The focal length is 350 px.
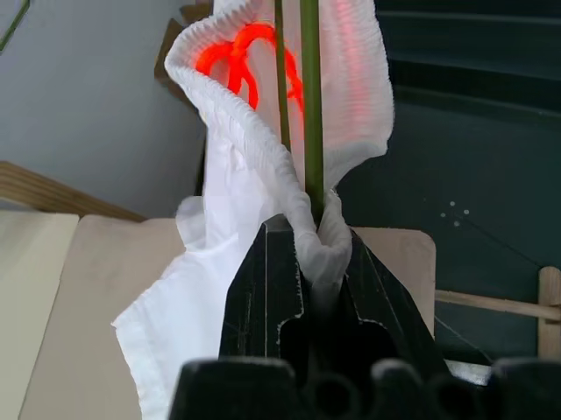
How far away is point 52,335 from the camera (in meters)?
0.399

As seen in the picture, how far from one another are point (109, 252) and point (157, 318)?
0.135 metres

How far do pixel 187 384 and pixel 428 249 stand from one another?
27.9 centimetres

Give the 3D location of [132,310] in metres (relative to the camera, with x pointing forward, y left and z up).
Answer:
(0.329, 0.137, -0.097)

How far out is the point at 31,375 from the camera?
390 mm

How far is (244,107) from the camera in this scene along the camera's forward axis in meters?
0.105

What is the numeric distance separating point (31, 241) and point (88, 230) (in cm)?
10.9

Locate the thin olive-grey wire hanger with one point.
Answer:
[309, 105]

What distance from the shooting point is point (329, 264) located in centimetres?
6.5

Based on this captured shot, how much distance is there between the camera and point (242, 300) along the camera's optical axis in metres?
0.062

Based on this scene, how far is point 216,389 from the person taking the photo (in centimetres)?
4.8

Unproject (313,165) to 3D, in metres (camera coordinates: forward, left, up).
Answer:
(0.075, -0.008, 0.009)

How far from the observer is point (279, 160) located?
0.082 m

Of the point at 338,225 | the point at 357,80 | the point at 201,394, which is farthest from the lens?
the point at 357,80

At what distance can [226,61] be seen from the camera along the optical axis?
5.38 inches

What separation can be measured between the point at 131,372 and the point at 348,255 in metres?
0.317

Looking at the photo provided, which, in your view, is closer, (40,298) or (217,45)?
(217,45)

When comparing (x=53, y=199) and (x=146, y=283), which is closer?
(x=146, y=283)
